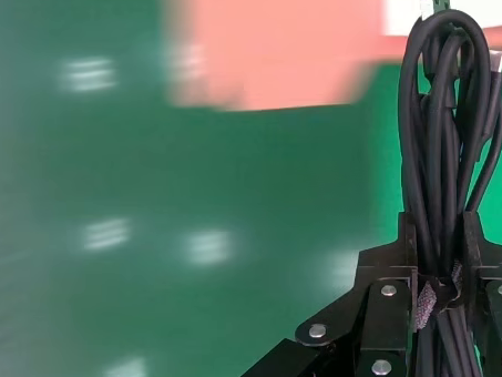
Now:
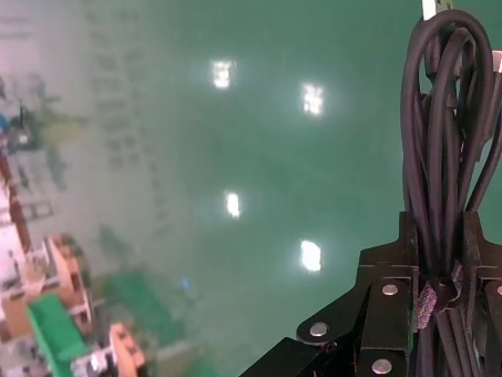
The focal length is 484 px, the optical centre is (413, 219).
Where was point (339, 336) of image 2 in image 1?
on the gripper
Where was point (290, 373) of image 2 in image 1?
on the gripper
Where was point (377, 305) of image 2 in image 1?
on the gripper
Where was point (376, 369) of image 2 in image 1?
on the gripper
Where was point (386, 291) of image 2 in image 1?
on the gripper
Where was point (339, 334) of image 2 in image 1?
on the gripper
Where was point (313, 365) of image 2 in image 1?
on the gripper
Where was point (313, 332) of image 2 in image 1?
on the gripper
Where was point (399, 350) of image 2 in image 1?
on the gripper
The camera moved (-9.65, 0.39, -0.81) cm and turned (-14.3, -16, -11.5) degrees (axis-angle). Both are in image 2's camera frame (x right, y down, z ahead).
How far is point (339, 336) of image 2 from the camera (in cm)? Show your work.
Match in image 1: it moves with the camera, so can't triangulate
Estimated depth: about 10.7 cm
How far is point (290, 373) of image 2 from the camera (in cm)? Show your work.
Match in image 1: it moves with the camera, so can't triangulate
Estimated depth: about 9.6 cm
